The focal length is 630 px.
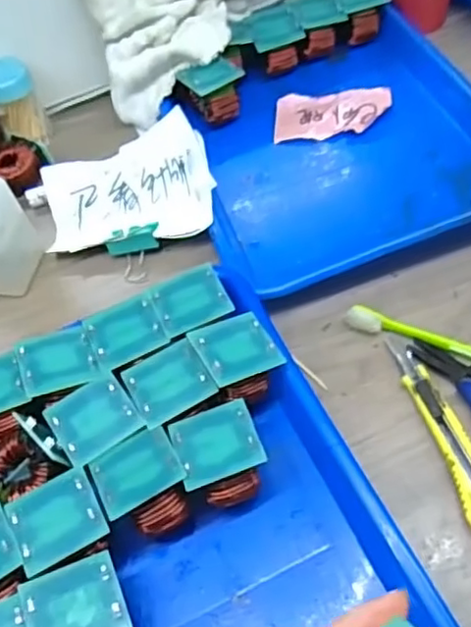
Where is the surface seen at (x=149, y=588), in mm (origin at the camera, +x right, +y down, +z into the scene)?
(-49, 158, 360)

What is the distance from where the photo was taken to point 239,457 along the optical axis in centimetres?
34.7

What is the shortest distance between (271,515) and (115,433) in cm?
10.5

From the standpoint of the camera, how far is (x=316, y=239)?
50.3 centimetres

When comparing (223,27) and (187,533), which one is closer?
(187,533)

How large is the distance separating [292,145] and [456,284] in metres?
0.204

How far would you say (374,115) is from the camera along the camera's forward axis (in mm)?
574

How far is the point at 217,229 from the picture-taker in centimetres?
49.1

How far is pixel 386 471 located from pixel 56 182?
359 millimetres

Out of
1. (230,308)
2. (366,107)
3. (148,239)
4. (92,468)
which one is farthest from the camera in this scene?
(366,107)

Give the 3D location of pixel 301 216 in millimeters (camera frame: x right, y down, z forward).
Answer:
(55, -80, 522)

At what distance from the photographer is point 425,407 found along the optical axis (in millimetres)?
393

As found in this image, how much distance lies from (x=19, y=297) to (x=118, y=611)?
11.26 inches

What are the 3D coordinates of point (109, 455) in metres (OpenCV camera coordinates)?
(-0.073, 0.082, 0.365)

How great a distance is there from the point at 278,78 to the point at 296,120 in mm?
74

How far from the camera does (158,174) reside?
1.711 feet

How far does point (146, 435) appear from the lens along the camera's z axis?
0.371 meters

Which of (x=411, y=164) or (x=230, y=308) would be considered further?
(x=411, y=164)

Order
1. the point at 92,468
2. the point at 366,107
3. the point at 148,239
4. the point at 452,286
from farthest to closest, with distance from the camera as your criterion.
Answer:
1. the point at 366,107
2. the point at 148,239
3. the point at 452,286
4. the point at 92,468

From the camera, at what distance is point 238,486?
361 mm

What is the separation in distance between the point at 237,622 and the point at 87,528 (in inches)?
3.80

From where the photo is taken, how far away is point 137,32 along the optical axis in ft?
1.907

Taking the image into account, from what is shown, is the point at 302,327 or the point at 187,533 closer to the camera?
the point at 187,533
